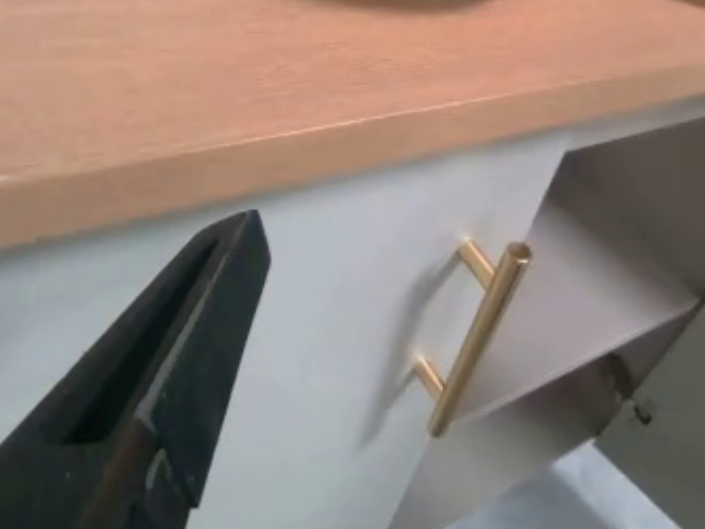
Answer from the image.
- the depth at the spot at pixel 604,221 in m?
= 0.735
- So how far away from us is the spot at pixel 418,259 in this picture in m?
= 0.266
- distance camera the spot at pixel 479,62
I need it in m.
= 0.186
- Camera distance of the spot at pixel 89,104 in m?
= 0.145
